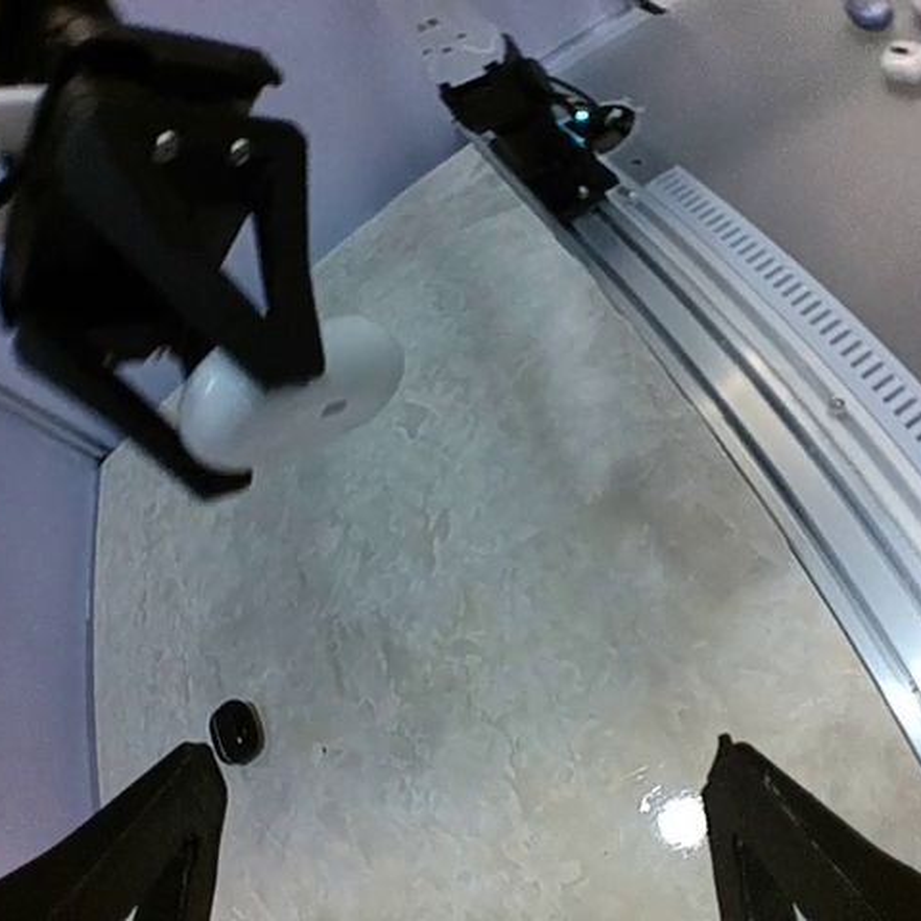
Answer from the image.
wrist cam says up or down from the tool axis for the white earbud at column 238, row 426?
up
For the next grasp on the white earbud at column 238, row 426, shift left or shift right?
left
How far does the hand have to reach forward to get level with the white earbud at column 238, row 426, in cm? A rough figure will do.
7
